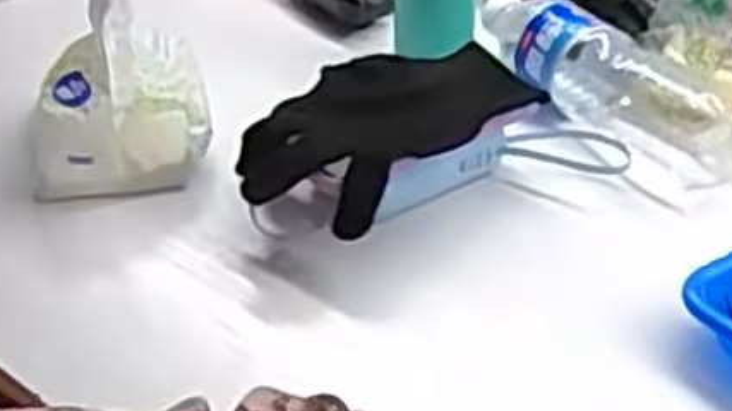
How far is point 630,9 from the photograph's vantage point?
2.889 feet

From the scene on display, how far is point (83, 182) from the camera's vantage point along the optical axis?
0.71m

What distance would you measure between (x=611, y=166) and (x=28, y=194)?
34.2cm

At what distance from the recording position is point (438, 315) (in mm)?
640

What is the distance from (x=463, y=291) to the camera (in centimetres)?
65.3

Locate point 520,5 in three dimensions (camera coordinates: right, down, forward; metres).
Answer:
(0.109, -0.141, 0.844)

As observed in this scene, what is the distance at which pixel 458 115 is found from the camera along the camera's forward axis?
71.2cm

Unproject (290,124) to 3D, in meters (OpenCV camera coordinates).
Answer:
(-0.043, -0.046, 0.687)

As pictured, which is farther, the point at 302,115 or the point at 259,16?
the point at 259,16

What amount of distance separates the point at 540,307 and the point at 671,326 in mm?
67

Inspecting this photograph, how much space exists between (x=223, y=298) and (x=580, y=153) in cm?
23.3

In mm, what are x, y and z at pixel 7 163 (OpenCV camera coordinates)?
(-212, -25, 726)

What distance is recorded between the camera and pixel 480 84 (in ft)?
2.41

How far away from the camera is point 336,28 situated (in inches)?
36.00

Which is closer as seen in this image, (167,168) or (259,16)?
(167,168)

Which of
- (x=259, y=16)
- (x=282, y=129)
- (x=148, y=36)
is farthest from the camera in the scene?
(x=259, y=16)

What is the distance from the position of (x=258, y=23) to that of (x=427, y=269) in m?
0.34

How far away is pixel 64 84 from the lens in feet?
2.30

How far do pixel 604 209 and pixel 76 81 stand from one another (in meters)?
0.31

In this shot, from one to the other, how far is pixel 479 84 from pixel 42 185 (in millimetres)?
264

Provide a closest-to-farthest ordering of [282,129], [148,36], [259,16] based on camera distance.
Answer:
[282,129] → [148,36] → [259,16]

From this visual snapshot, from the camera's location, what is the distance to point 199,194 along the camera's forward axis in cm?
72.7
